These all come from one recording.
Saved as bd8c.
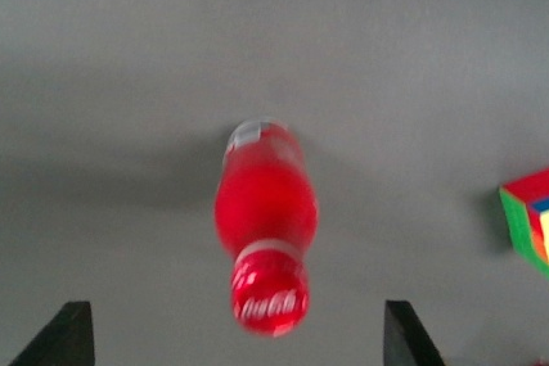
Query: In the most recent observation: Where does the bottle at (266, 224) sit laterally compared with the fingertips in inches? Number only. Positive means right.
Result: +0.4
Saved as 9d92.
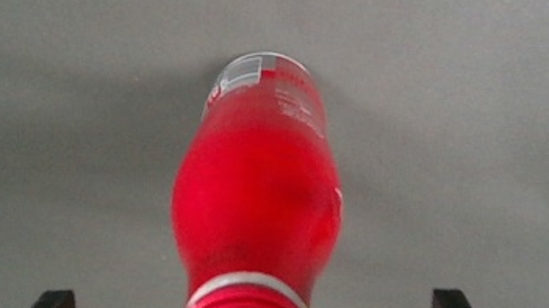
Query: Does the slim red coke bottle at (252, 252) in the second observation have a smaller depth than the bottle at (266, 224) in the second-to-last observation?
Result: Yes
